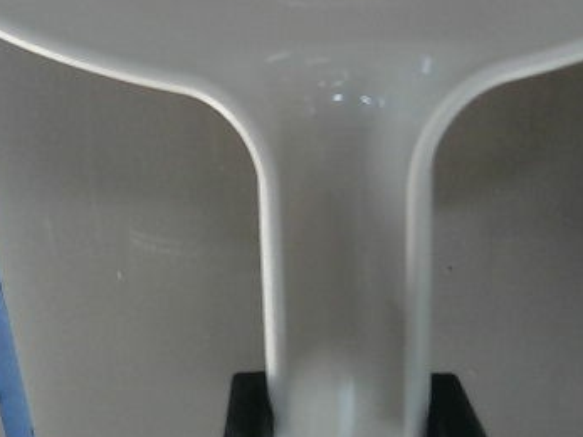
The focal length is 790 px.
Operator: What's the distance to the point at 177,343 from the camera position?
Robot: The z-distance from the camera to the point at 177,343 is 9.3 in.
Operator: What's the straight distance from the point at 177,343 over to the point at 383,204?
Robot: In the real scene, the point at 177,343 and the point at 383,204 are separated by 4.2 in, point to point.
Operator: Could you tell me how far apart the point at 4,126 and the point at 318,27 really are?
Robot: From the point at 4,126 to the point at 318,27 it is 3.9 in.
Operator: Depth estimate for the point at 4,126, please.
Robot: Looking through the camera, the point at 4,126 is about 8.6 in away.
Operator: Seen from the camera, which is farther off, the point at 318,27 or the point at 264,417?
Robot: Comparing how far the point at 318,27 and the point at 264,417 are from the camera, the farther is the point at 318,27.
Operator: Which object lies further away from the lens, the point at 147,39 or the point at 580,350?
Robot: Checking the point at 147,39 against the point at 580,350, the farther from the camera turns out to be the point at 580,350.
